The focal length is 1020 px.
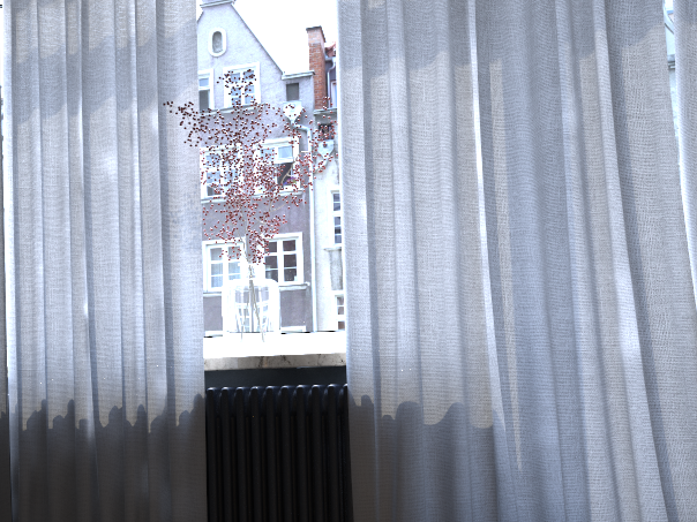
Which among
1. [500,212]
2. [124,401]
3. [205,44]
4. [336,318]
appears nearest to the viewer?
[500,212]

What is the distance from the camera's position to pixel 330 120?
3.31 metres

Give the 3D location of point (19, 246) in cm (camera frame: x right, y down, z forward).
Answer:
(-101, -5, 309)

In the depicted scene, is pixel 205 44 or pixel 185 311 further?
pixel 205 44

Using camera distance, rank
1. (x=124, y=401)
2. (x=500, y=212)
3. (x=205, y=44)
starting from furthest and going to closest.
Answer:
(x=205, y=44)
(x=124, y=401)
(x=500, y=212)

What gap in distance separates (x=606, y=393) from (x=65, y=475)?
62.6 inches

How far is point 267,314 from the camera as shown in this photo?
308cm

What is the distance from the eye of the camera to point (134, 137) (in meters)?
3.06

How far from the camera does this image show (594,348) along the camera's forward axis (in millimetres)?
2593

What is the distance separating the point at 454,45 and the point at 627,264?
732 mm

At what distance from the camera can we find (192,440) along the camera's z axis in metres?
2.91

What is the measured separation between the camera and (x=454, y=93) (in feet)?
9.06

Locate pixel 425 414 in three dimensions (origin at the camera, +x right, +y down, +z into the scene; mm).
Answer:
(202, 405, 2689)

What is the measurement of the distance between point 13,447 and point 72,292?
0.53 m

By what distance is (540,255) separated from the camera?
8.80 ft

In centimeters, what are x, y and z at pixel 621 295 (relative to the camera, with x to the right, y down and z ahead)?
(68, 9, 261)

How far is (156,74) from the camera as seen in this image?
3077mm

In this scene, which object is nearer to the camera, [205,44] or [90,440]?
[90,440]

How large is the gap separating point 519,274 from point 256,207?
867 mm

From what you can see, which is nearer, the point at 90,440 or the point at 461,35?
the point at 461,35

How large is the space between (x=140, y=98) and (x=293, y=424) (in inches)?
41.5

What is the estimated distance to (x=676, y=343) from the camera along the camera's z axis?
252cm

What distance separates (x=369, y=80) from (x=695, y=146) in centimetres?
85
